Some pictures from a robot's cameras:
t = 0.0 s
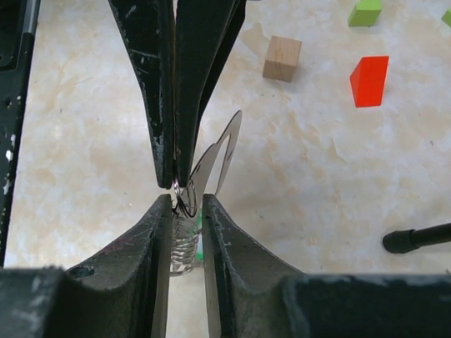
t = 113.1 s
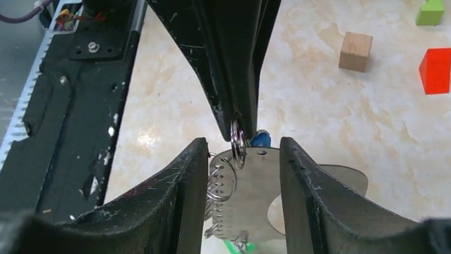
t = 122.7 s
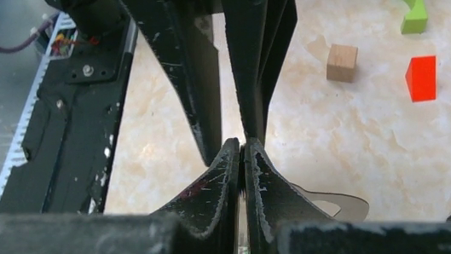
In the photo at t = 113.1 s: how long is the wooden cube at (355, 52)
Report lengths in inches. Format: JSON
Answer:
{"estimate_in": 1.6}
